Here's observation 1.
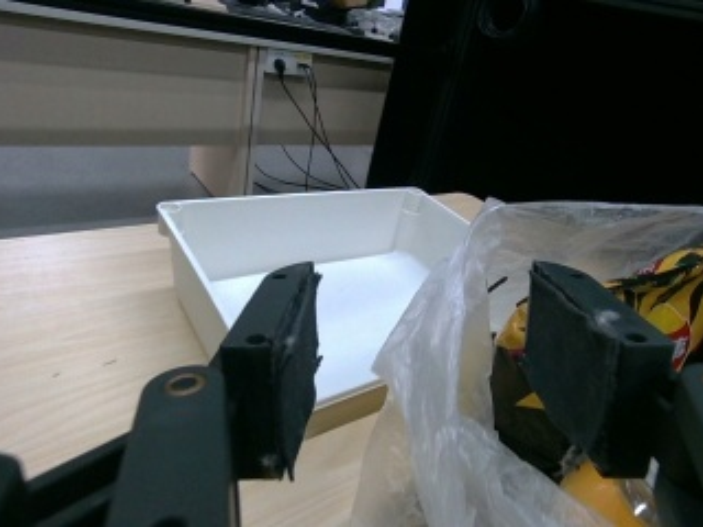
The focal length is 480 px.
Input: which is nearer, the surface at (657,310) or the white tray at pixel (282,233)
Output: the surface at (657,310)
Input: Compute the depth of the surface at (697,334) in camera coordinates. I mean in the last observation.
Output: 9.0 inches
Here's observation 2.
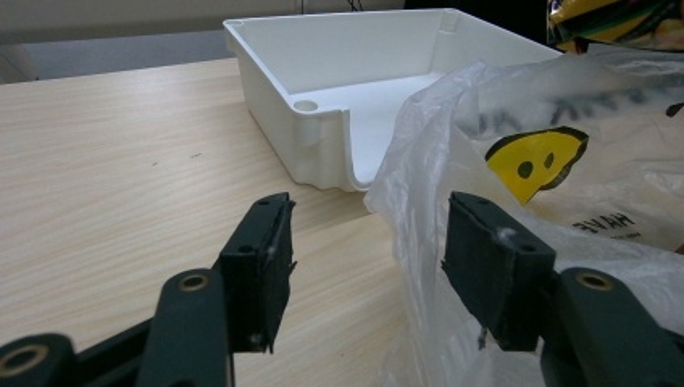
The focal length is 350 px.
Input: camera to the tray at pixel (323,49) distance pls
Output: 15.3 inches
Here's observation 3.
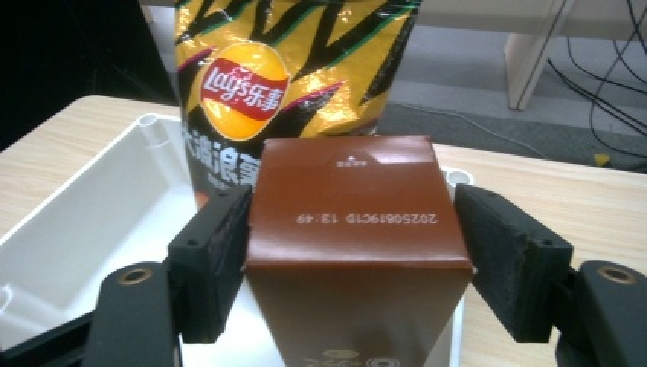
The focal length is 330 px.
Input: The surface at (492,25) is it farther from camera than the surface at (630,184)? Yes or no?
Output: yes
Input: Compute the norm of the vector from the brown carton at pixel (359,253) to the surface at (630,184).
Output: 15.5 inches
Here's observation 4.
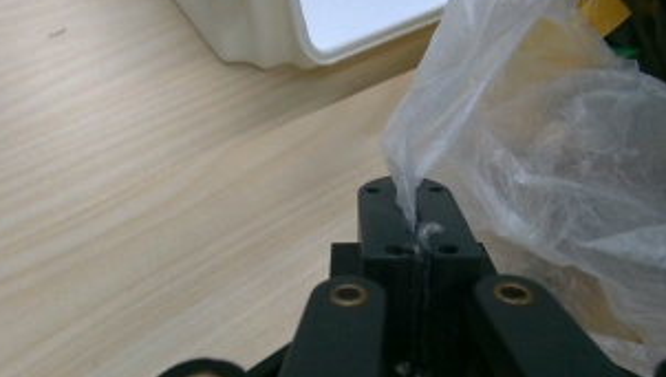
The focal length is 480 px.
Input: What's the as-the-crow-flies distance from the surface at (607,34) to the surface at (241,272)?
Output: 6.7 inches
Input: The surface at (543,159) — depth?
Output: 6.7 inches
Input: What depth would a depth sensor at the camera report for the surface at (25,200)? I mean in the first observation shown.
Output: 71.1 inches
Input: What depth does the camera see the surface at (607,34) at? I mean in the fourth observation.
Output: 7.0 inches
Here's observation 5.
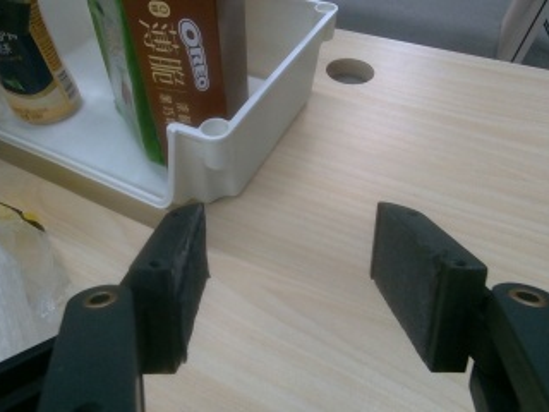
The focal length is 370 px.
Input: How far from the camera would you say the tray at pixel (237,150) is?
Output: 9.2 inches
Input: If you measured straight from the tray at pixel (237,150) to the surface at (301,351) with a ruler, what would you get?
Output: 4.9 inches
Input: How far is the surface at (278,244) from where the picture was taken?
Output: 10.1 inches
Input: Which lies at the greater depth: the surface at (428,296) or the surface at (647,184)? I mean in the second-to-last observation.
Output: the surface at (647,184)
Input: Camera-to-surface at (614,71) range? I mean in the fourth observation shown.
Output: 6.6 inches
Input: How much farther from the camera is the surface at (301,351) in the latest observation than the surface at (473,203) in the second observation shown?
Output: 4.7 inches
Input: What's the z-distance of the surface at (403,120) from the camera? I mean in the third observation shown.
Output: 57.8 inches
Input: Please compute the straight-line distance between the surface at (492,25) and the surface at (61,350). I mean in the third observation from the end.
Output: 60.7 inches
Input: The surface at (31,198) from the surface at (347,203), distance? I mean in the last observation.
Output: 9.6 inches
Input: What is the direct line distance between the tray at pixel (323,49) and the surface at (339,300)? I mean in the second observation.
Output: 11.3 inches
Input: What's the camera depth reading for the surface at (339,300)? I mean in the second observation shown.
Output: 8.4 inches
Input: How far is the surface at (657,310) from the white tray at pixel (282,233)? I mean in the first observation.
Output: 13.8 inches
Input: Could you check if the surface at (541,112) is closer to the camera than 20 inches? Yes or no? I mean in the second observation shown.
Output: yes
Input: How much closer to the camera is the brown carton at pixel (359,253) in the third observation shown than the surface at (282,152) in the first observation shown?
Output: 94.4 inches
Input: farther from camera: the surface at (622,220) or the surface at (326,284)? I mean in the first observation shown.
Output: the surface at (326,284)
